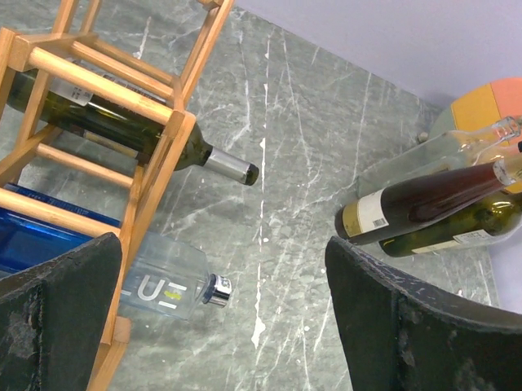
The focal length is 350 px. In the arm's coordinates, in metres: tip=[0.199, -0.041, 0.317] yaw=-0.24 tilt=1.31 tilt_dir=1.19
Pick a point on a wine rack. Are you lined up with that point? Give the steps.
Wine rack: pixel (24, 52)
Spot straight below the gripper: (104, 302)
Offset right in the picture ≈ -0.102 m
Offset up in the picture ≈ 0.124 m
Picture right, in the arm's axes = (cos(yaw), sin(yaw)) = (cos(-0.24), sin(-0.24)) = (0.971, -0.238)
Picture up, in the arm's axes = (-sin(yaw), cos(yaw)) = (0.238, 0.971)
Move = offset right × picture right + offset up × picture up = -0.102 × (0.971, -0.238) + 0.124 × (0.238, 0.971) = (-0.070, 0.145) m
Goal = tip + move = (0.199, -0.041) + (-0.070, 0.145) = (0.129, 0.104) m
Distance to move = √((-0.070)² + 0.145²) = 0.161 m
Lined up (within 0.02 m)? 0.161 ≥ 0.02, so no
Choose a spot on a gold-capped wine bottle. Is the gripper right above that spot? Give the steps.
Gold-capped wine bottle: pixel (85, 114)
Spot straight below the gripper: (104, 302)
Offset right in the picture ≈ -0.061 m
Offset up in the picture ≈ 0.173 m
Picture right, in the arm's axes = (cos(yaw), sin(yaw)) = (cos(-0.24), sin(-0.24)) = (0.971, -0.238)
Picture up, in the arm's axes = (-sin(yaw), cos(yaw)) = (0.238, 0.971)
Move = offset right × picture right + offset up × picture up = -0.061 × (0.971, -0.238) + 0.173 × (0.238, 0.971) = (-0.018, 0.183) m
Goal = tip + move = (0.199, -0.041) + (-0.018, 0.183) = (0.181, 0.142) m
Distance to move = √((-0.018)² + 0.183²) = 0.184 m
Lined up (within 0.02 m)? 0.184 ≥ 0.02, so no
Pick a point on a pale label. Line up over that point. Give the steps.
Pale label: pixel (370, 212)
Spot straight below the gripper: (104, 302)
Offset right in the picture ≈ 0.350 m
Offset up in the picture ≈ 0.143 m
Picture right, in the arm's axes = (cos(yaw), sin(yaw)) = (cos(-0.24), sin(-0.24)) = (0.971, -0.238)
Picture up, in the arm's axes = (-sin(yaw), cos(yaw)) = (0.238, 0.971)
Move = offset right × picture right + offset up × picture up = 0.350 × (0.971, -0.238) + 0.143 × (0.238, 0.971) = (0.374, 0.056) m
Goal = tip + move = (0.199, -0.041) + (0.374, 0.056) = (0.573, 0.015) m
Distance to move = √(0.374² + 0.056²) = 0.378 m
Lined up before the move (within 0.02 m)? 0.378 ≥ 0.02, so no
